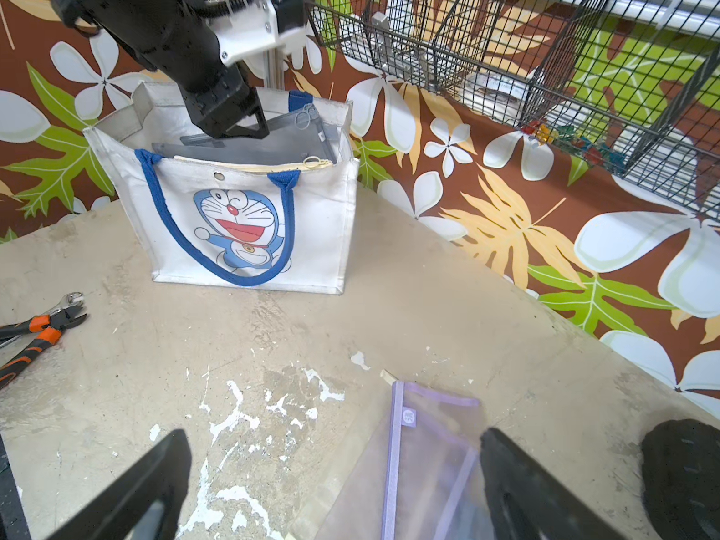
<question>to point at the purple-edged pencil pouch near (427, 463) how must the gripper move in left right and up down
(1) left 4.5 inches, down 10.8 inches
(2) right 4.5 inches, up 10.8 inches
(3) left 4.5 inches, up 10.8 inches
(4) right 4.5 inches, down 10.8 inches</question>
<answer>4</answer>
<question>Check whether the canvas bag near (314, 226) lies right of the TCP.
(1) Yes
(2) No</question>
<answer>2</answer>
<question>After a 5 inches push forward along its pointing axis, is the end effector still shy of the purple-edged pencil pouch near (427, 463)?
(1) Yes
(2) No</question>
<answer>1</answer>
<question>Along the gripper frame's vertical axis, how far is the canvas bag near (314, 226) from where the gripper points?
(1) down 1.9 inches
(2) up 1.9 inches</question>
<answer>1</answer>
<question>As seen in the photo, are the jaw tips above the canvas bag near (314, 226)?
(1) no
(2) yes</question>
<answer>1</answer>
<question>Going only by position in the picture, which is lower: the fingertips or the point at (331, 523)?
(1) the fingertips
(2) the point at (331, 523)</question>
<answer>2</answer>
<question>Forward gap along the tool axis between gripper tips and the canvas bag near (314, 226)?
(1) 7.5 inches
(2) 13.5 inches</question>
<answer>2</answer>
